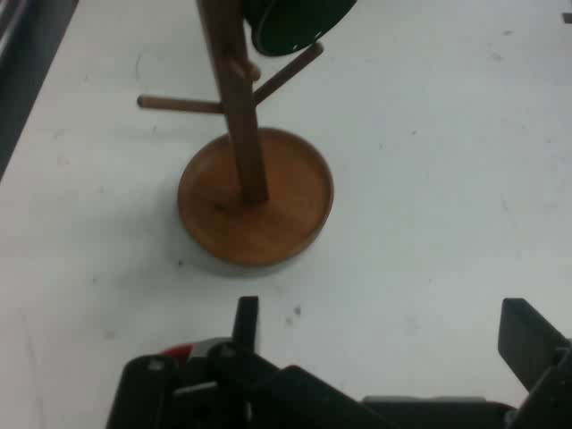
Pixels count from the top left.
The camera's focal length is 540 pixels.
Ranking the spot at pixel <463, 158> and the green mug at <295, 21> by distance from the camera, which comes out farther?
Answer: Looking at the spot at pixel <463, 158> and the green mug at <295, 21>, the one further back is the spot at pixel <463, 158>.
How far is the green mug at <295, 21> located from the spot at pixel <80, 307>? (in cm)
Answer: Between the green mug at <295, 21> and the spot at pixel <80, 307>, the distance is 31.3cm.
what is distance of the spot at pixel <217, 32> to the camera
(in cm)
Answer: Measured from the camera, the spot at pixel <217, 32> is 33.3cm away.
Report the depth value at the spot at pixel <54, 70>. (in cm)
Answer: Along the camera's viewing axis, the spot at pixel <54, 70> is 63.7cm out.
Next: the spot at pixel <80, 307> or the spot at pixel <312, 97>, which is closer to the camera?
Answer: Weighing the spot at pixel <80, 307> against the spot at pixel <312, 97> for camera distance, the nearer is the spot at pixel <80, 307>.
